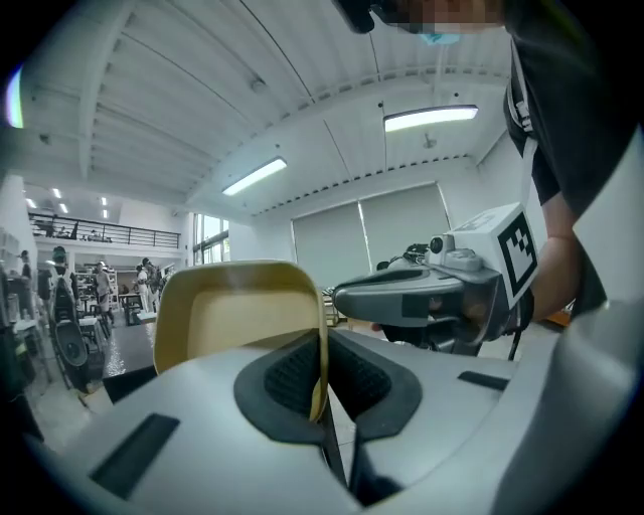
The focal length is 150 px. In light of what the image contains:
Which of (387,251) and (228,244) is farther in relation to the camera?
(228,244)

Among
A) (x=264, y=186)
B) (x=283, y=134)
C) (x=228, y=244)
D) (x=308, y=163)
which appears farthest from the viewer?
(x=228, y=244)

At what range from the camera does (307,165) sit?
8.480 ft

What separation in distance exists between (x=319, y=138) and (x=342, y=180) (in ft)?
4.75

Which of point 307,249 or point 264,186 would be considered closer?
point 264,186

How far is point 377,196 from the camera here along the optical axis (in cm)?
342.0

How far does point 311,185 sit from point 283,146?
4.441 ft

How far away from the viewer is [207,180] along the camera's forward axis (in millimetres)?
2130

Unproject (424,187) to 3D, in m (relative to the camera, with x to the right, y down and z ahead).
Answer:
(2.446, -1.594, 3.050)

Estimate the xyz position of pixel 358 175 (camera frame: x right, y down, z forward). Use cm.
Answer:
(84.6, -178.7, 316.3)

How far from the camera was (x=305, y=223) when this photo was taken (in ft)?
13.17

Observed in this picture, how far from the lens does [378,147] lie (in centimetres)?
227.7

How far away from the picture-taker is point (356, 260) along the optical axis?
3.66 metres

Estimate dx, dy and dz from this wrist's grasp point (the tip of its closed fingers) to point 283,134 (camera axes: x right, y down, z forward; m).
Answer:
(-0.537, -1.732, 1.657)

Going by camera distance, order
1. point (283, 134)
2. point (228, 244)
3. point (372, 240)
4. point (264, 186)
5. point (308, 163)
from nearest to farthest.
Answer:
point (283, 134) → point (308, 163) → point (264, 186) → point (372, 240) → point (228, 244)

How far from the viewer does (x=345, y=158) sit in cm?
252.6

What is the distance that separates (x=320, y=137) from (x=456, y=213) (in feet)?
10.86

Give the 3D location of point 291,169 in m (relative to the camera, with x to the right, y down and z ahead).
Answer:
(-0.563, -1.603, 2.623)

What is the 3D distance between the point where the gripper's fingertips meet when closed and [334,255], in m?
3.73

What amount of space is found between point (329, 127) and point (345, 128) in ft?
0.80

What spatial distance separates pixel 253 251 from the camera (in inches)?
176.18

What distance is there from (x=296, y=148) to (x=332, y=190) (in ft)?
5.39

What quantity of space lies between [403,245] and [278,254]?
325.8 cm

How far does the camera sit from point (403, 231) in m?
3.30

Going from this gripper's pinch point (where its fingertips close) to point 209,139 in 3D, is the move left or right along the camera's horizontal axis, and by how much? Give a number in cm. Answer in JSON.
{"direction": "left", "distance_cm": 152.0}
